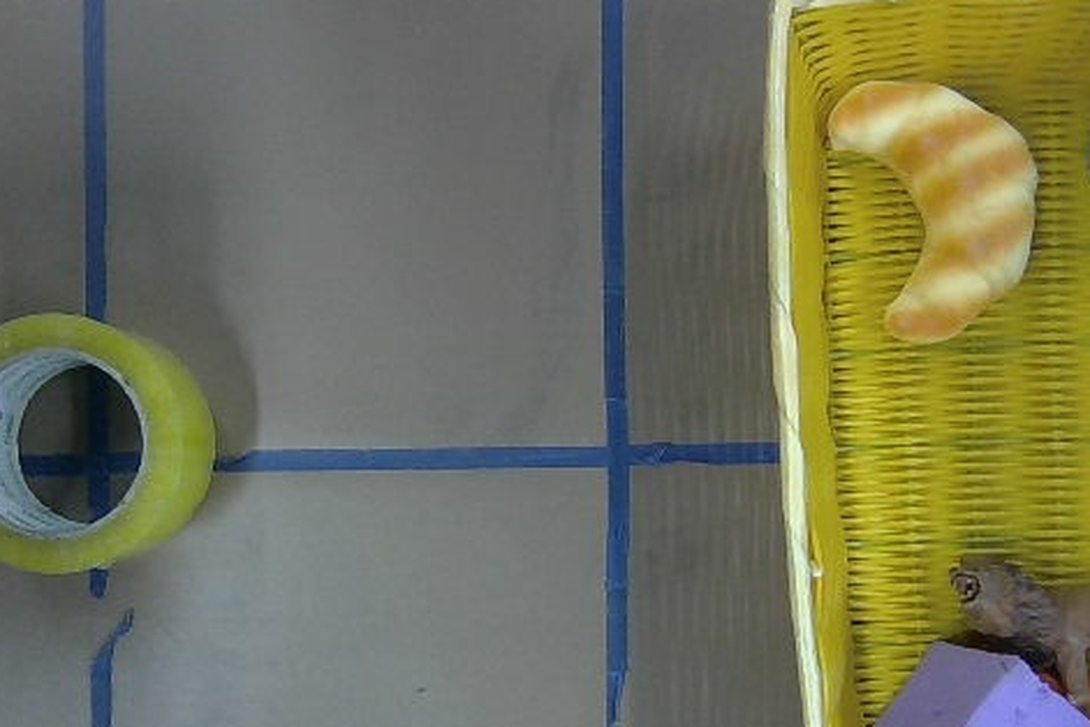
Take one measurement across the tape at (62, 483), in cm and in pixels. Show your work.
Real size ≈ 10.8 cm
Edges: (34, 570), (114, 329)
Size in the image = sqrt((114 - 34)^2 + (570 - 329)^2) = 254 px
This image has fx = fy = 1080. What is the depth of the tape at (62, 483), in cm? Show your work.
Depth = focal length * real size / size in the image = 1080 * 10.8 / 254 = 45.9 cm
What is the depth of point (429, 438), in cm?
49.8
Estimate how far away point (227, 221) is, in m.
0.50
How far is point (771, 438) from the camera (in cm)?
49.5
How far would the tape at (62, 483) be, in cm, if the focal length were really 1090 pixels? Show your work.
Depth = focal length * real size / size in the image = 1090 * 10.8 / 254 = 46.3 cm
